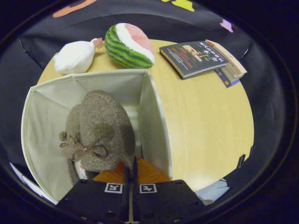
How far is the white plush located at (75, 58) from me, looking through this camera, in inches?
Roughly 7.4 inches
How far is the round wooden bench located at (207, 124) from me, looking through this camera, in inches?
Roughly 11.7 inches
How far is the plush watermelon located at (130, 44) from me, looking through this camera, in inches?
Roughly 8.0 inches
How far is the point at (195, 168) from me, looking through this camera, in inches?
Roughly 9.7 inches
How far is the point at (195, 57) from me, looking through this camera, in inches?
Roughly 11.9 inches
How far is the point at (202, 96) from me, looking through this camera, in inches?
Roughly 13.1 inches
